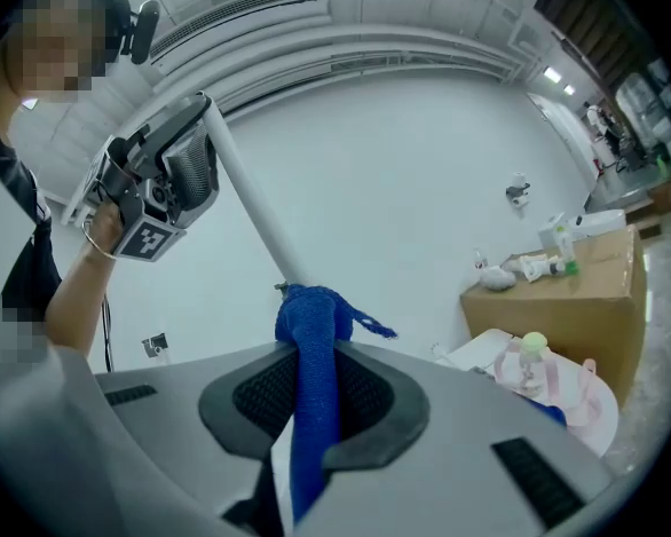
Query: Order the point at (399, 102) and the point at (478, 279) by distance to the camera: which is closest?
Result: The point at (478, 279)
Query: Depth reading at the point at (417, 178) (inches)?
Result: ~38.7 inches
Query: Please report the distance between the lens and the point at (385, 162). Report lengths in inches.
Result: ~39.2 inches
